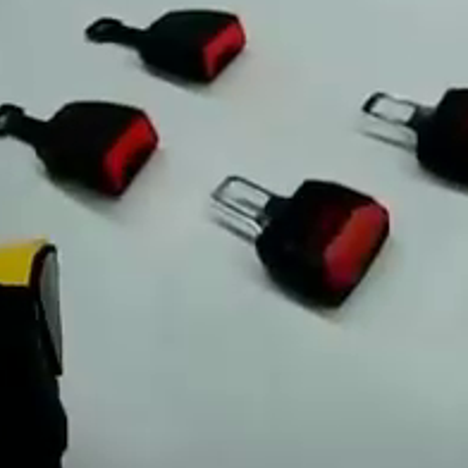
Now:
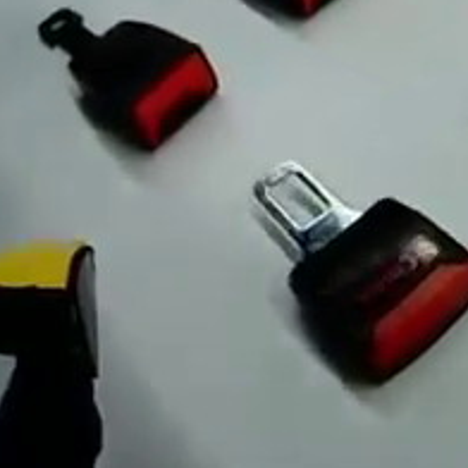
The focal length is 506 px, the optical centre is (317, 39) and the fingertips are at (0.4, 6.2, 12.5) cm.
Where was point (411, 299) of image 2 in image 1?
[342, 232]
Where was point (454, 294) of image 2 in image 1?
[374, 229]
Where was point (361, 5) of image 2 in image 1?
[251, 67]
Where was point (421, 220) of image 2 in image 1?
[337, 187]
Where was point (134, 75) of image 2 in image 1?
[93, 141]
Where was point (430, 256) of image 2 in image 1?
[351, 207]
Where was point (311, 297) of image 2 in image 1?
[274, 256]
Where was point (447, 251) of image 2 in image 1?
[361, 202]
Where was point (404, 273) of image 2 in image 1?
[332, 217]
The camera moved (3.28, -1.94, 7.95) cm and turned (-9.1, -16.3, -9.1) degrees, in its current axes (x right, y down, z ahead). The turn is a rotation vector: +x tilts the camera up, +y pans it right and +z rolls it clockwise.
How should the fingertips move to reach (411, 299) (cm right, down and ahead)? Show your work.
Same point in image 1: (342, 232)
Lens distortion: too large to triangulate
Depth by eye ≈ 13.4 cm
Right of the camera ≈ 2.8 cm
Down from the camera ≈ 7.7 cm
From the fingertips = (right, down, depth) - fingertips = (2.8, 7.7, 13.4) - (0.4, 6.2, 12.5) = (2.4, 1.5, 0.9) cm
Would closing now pinch that exact spot? maybe
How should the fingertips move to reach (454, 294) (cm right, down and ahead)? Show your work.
Same point in image 1: (374, 229)
Lens distortion: too large to triangulate
Depth by eye ≈ 13.7 cm
Right of the camera ≈ 4.2 cm
Down from the camera ≈ 7.8 cm
From the fingertips = (right, down, depth) - fingertips = (4.2, 7.8, 13.7) - (0.4, 6.2, 12.5) = (3.8, 1.6, 1.2) cm
Would closing now pinch that exact spot? maybe
